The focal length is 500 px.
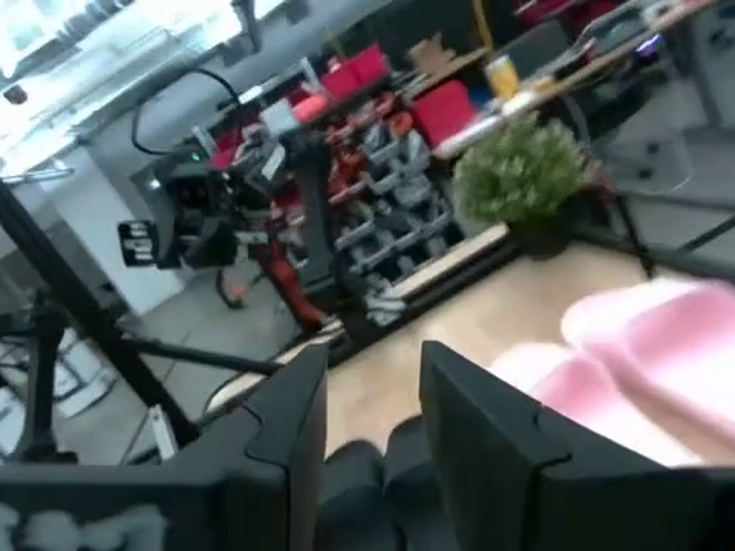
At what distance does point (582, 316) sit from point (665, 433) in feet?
0.42

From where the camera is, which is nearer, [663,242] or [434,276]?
[434,276]

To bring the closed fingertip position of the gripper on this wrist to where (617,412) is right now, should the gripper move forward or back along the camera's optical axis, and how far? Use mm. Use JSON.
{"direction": "forward", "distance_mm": 273}

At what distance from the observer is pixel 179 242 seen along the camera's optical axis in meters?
0.55

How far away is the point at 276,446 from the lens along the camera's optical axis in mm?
60

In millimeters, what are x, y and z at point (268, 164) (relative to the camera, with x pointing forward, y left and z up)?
(807, 165, 184)

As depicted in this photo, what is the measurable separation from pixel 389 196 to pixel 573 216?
64.50 inches

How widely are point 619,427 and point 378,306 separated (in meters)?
0.53

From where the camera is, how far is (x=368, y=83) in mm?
2222

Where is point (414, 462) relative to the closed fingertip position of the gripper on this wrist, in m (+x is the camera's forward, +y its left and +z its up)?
(0.284, -0.036, -0.129)

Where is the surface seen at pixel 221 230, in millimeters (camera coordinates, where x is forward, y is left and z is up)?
(540, 164, 50)

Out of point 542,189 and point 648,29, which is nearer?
point 542,189

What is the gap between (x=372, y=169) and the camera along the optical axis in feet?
7.56

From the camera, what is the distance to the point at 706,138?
109.76 inches

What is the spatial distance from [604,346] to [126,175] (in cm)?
543.9

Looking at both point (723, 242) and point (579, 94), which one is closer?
point (723, 242)

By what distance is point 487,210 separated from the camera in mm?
729

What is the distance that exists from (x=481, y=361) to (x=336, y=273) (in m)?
0.28

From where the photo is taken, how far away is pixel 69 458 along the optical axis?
850 millimetres

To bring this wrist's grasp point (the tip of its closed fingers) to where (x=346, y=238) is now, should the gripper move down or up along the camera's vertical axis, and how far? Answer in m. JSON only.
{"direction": "up", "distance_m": 0.200}

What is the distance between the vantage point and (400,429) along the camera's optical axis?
0.48 metres

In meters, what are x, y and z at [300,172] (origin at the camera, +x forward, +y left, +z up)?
(0.881, 0.122, 0.186)

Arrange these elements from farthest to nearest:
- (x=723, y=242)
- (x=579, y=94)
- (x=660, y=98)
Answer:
(x=660, y=98) → (x=579, y=94) → (x=723, y=242)

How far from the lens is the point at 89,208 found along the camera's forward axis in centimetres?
496.1

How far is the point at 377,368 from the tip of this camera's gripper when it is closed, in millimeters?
673

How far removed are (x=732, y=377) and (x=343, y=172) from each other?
2099 millimetres

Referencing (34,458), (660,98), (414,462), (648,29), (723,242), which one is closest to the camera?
(414,462)
